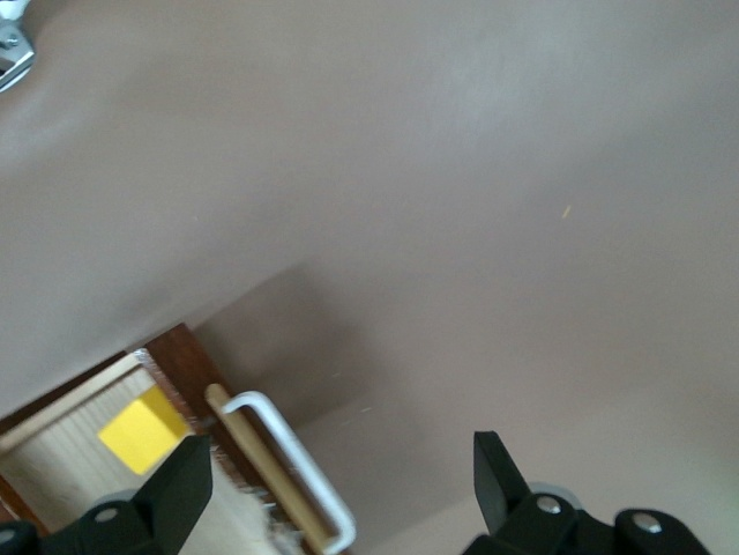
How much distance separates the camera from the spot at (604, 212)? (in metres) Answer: About 0.478 m.
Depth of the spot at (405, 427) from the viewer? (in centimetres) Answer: About 53.0 cm.
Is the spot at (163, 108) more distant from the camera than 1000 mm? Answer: Nope.
